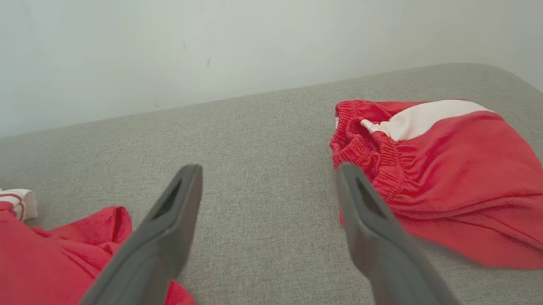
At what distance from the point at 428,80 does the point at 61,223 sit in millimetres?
437

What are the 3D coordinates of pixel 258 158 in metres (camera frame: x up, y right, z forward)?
(-0.006, -0.013, 0.335)

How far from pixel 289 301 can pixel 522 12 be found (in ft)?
2.02

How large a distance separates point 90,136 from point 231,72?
256mm

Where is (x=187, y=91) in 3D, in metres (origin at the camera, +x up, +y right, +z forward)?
(0.111, -0.152, 0.614)

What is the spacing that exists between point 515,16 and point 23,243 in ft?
2.38

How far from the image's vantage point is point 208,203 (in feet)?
0.97

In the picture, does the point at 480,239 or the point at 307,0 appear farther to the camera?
the point at 307,0

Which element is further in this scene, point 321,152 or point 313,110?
point 313,110

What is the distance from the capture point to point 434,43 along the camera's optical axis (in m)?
0.57

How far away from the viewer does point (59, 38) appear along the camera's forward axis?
547 millimetres

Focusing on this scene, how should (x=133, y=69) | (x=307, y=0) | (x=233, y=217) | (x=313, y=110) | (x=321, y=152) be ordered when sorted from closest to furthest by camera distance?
(x=233, y=217)
(x=321, y=152)
(x=313, y=110)
(x=307, y=0)
(x=133, y=69)

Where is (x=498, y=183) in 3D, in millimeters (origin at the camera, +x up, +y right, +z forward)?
(-22, 156, 229)

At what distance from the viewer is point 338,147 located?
26.8 centimetres

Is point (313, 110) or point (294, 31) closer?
point (313, 110)

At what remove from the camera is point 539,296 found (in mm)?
208

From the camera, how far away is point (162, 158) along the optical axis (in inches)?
14.19

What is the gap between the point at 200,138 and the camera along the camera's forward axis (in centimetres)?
38.2

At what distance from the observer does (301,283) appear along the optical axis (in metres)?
0.23

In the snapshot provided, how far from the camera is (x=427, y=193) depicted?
0.22 metres

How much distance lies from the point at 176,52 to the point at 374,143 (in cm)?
41.7

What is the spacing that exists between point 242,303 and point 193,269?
46 millimetres

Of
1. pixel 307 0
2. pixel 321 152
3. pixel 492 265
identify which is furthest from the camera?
pixel 307 0
